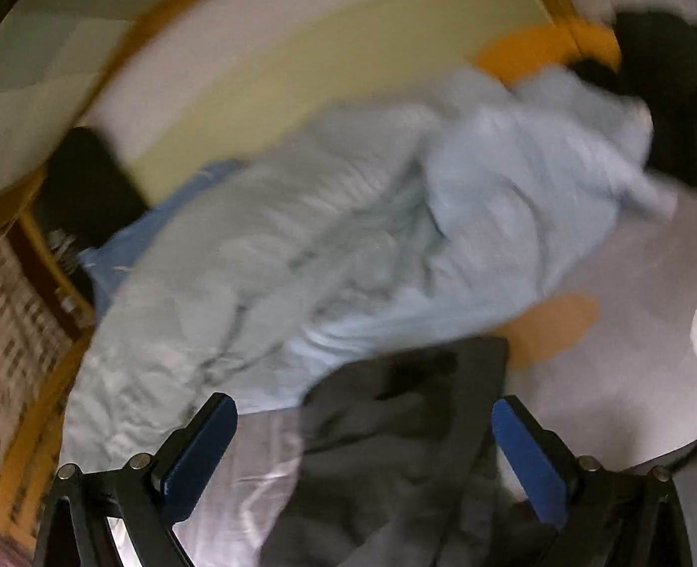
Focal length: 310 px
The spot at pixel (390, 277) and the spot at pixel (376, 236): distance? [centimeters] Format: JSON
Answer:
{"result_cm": 11.6}
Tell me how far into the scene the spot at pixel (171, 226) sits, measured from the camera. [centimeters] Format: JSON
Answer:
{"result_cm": 57.4}
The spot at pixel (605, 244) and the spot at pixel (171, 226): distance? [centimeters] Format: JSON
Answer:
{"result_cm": 75.7}
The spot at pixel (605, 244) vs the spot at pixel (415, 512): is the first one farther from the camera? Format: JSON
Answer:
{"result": true}
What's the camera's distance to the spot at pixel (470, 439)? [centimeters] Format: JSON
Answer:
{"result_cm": 19.6}
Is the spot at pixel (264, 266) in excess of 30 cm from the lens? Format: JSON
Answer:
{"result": true}
